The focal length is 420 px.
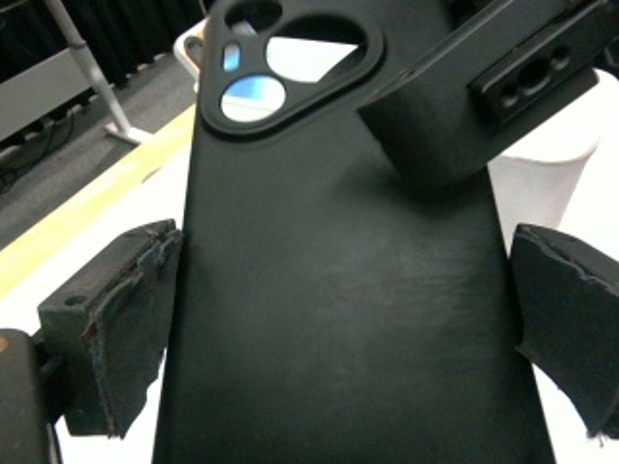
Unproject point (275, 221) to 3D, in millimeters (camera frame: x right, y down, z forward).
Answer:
(-7, -2, 86)

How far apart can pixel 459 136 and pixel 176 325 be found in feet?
0.204

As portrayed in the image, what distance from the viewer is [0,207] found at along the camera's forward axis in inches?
61.73

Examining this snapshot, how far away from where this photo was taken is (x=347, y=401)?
2.86 inches

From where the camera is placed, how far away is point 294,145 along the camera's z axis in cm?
9.3

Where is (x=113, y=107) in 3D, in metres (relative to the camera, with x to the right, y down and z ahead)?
(-0.776, -0.493, 1.633)

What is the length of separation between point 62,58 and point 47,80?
94mm

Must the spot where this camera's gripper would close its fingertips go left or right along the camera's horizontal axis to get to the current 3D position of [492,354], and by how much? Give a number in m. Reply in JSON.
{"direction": "right", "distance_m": 0.024}

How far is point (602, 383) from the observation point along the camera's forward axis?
6.4 centimetres

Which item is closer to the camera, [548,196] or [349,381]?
[349,381]

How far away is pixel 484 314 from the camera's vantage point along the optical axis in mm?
78

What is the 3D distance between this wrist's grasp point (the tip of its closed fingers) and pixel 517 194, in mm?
153

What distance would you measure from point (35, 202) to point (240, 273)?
5.913 feet

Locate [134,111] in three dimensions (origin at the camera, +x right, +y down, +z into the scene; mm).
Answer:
(-812, -561, 1921)

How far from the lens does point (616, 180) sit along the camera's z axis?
12.34 inches

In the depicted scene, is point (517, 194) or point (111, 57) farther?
point (111, 57)

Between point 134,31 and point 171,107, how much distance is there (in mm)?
551

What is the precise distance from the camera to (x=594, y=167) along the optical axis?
0.328 metres

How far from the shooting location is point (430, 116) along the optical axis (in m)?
0.069

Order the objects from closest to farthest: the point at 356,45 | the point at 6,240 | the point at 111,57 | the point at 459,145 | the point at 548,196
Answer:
the point at 459,145, the point at 356,45, the point at 548,196, the point at 6,240, the point at 111,57

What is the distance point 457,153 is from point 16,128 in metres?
1.769

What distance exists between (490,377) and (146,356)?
62mm

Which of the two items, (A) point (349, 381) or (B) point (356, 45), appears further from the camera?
(B) point (356, 45)

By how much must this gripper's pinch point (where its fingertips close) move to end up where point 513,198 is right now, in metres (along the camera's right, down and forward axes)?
(0.101, -0.025, 0.115)

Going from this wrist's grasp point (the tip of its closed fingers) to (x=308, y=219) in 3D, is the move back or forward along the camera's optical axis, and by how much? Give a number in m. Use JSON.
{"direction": "back", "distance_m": 0.027}

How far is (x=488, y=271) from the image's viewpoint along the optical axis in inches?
3.18

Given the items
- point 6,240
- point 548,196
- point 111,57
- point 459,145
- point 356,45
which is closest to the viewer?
point 459,145
